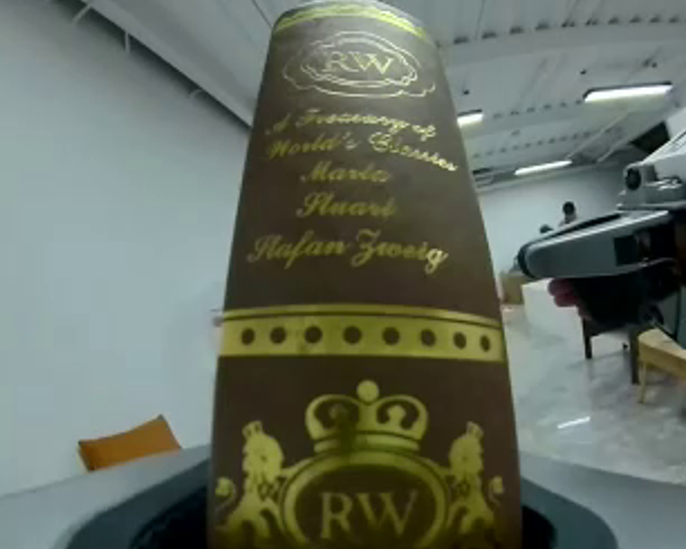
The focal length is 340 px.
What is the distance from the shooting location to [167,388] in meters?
1.424

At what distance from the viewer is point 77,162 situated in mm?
1156

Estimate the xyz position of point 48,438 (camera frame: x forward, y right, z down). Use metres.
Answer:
(0.822, -0.948, 0.530)

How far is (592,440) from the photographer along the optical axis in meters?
1.515

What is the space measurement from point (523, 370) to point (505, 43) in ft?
9.089

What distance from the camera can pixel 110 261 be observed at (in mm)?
1270

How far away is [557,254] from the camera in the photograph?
0.213m

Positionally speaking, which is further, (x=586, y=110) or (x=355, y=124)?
(x=586, y=110)

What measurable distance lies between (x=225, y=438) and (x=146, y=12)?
2.186m

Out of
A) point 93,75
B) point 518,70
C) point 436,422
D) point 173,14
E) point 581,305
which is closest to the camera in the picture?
point 436,422

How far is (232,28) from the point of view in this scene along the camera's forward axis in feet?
5.866

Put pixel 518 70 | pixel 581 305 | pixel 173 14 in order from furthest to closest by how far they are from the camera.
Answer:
pixel 518 70, pixel 173 14, pixel 581 305

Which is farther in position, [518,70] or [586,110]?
[586,110]

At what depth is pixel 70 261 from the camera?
107.5 cm

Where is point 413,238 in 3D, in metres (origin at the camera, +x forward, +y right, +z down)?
(0.073, 0.015, -0.008)

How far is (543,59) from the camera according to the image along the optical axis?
8.510ft

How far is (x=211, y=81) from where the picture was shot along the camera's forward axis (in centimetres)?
200.7

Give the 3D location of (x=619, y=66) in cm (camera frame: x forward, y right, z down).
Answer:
(267.2, 295.1, -222.3)

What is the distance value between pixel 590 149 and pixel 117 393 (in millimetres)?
6196

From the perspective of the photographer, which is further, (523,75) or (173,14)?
(523,75)

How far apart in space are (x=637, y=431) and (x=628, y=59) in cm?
357.2

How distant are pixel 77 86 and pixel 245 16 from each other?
1.093 metres

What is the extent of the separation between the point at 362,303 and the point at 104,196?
64.77 inches
